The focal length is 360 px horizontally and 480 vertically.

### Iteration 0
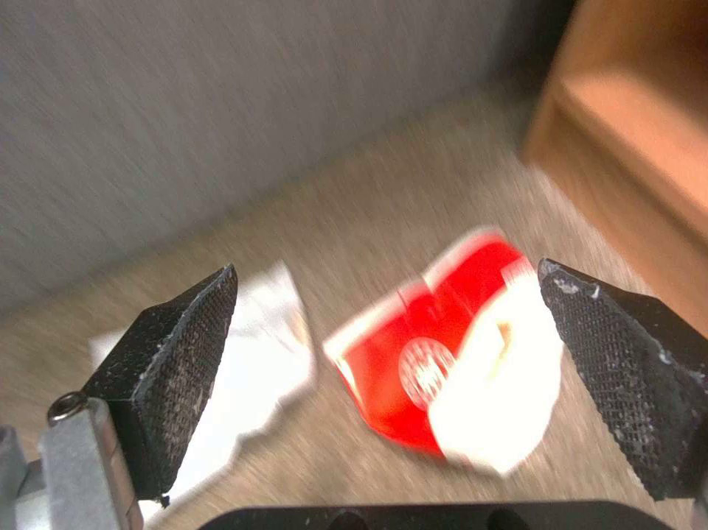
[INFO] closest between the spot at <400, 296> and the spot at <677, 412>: The spot at <677, 412>.
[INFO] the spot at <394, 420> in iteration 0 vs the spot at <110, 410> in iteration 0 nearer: The spot at <110, 410> in iteration 0.
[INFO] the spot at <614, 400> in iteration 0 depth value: 8.5 cm.

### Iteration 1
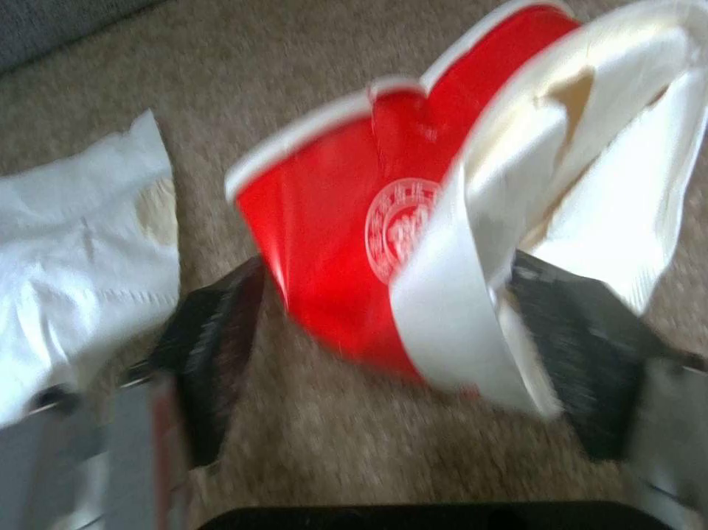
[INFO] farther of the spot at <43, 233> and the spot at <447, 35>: The spot at <447, 35>.
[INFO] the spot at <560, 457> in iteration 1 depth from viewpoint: 11.6 cm.
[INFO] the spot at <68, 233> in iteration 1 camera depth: 11.9 cm.
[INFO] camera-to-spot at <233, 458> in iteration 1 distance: 11.3 cm.
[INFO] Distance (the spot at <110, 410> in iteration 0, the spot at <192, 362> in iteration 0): 2.3 cm.
